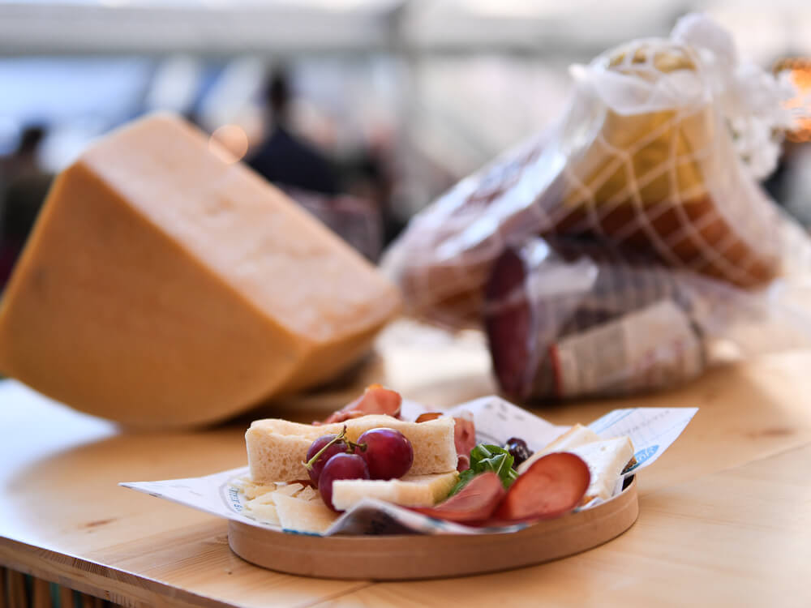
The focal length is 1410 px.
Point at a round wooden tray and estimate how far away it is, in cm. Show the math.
Pixel: (432, 546)
Edge pixels: (241, 556), (633, 520)
Span in pixels = √((633 − 241)² + (556 − 520)²) = 394 px
Real span ≈ 18.9 cm
Depth = focal length × real span / span in pixels = 1410 × 18.9 / 394 = 67.6 cm
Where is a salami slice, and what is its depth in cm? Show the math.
Pixel: (546, 489)
Edge pixels: (494, 520), (586, 464)
Span in pixels = √((586 − 494)² + (520 − 464)²) = 108 px
Real span ≈ 5.0 cm
Depth = focal length × real span / span in pixels = 1410 × 5.0 / 108 = 65.3 cm
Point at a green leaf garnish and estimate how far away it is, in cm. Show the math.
Pixel: (487, 464)
Edge pixels: (451, 489), (513, 458)
Span in pixels = √((513 − 451)² + (489 − 458)²) = 69 px
Real span ≈ 3.6 cm
Depth = focal length × real span / span in pixels = 1410 × 3.6 / 69 = 73.6 cm
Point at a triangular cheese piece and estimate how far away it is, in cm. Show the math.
Pixel: (604, 464)
Edge pixels: (587, 502), (617, 437)
Span in pixels = √((617 − 587)² + (502 − 437)²) = 72 px
Real span ≈ 3.7 cm
Depth = focal length × real span / span in pixels = 1410 × 3.7 / 72 = 72.5 cm
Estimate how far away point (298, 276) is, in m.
1.123
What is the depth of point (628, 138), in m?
1.033
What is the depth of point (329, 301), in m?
1.125
